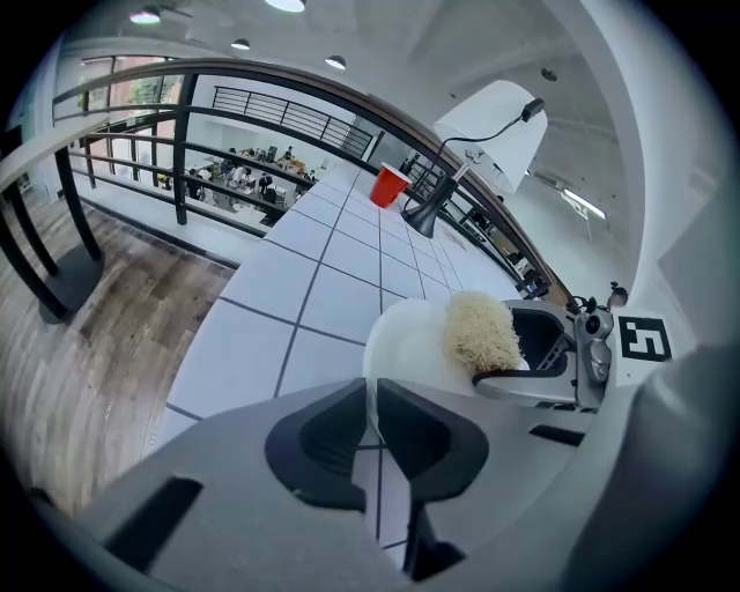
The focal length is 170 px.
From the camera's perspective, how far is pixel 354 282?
6.72 inches

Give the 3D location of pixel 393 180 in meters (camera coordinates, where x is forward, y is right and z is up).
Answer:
(0.308, 0.044, 0.223)

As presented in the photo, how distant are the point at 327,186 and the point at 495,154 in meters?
0.295

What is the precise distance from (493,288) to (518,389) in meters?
0.448

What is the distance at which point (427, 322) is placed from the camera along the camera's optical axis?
0.567 feet

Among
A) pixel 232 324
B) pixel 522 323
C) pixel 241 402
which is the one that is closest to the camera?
pixel 241 402

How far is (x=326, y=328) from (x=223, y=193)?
40.22 inches

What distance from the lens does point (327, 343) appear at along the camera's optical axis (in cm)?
11.9

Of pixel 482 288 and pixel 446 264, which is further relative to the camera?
pixel 482 288

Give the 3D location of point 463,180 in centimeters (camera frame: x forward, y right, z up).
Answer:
(63.6, 40.1, 49.6)

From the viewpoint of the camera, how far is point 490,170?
256 mm

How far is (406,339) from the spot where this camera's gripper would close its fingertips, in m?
0.052

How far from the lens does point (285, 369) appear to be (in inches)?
3.69

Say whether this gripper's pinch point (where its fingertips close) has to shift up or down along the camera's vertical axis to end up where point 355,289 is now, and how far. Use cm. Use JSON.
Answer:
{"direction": "up", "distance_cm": 5.8}

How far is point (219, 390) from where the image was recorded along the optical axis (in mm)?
68

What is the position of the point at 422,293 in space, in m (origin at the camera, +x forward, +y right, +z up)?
(0.226, 0.068, 0.001)

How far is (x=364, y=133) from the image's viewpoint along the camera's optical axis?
4.256 metres

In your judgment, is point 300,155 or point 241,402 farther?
point 300,155

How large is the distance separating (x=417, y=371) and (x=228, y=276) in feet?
3.488

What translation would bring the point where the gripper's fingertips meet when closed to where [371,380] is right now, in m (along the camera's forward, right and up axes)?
(0.012, -0.008, -0.011)

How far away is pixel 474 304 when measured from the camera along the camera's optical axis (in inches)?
6.53

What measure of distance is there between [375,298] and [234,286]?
12.1 centimetres

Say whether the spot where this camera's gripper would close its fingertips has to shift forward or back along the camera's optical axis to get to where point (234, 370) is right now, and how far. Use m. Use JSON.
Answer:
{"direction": "back", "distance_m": 0.032}

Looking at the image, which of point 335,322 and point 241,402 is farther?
point 335,322

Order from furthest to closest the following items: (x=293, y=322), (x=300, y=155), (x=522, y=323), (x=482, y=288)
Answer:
(x=300, y=155), (x=482, y=288), (x=522, y=323), (x=293, y=322)

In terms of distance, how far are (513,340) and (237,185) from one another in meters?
6.292

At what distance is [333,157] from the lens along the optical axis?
486.6cm
